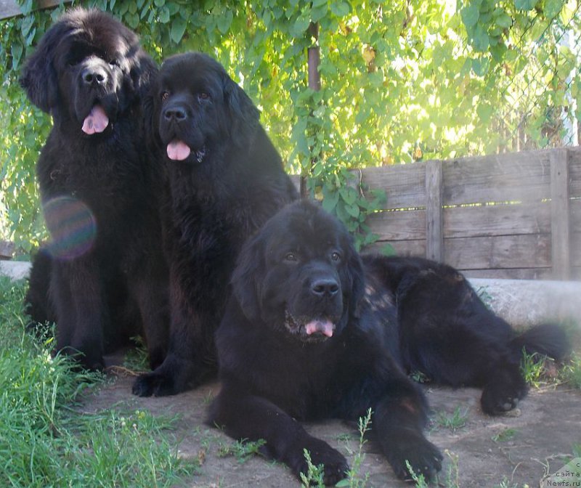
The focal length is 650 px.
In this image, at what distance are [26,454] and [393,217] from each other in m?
3.29

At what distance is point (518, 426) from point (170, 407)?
132cm

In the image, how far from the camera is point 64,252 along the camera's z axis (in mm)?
3047

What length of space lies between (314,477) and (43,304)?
2396 millimetres

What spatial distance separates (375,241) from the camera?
464 centimetres

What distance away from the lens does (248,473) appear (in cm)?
191

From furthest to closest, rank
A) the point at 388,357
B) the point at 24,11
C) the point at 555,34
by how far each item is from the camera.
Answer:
the point at 24,11
the point at 555,34
the point at 388,357

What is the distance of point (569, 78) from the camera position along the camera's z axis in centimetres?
452

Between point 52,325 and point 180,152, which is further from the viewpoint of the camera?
point 52,325

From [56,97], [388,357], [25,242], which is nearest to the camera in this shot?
[388,357]

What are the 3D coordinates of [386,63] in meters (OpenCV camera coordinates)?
(0.68, -1.28, 4.61)

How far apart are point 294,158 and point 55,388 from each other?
299 cm

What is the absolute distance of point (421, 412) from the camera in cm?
221

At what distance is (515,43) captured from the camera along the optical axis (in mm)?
4172

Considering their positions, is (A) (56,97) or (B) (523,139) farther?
(B) (523,139)

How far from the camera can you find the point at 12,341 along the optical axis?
10.8 feet

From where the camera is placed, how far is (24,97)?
542cm

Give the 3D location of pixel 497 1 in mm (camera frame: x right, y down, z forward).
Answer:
(1146, -1343, 3594)

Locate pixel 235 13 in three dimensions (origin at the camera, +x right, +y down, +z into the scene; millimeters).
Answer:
(-399, -1677, 4727)

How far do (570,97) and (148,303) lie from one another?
3.18 metres

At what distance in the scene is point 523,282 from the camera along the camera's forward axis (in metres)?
3.64

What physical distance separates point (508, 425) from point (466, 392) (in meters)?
0.46
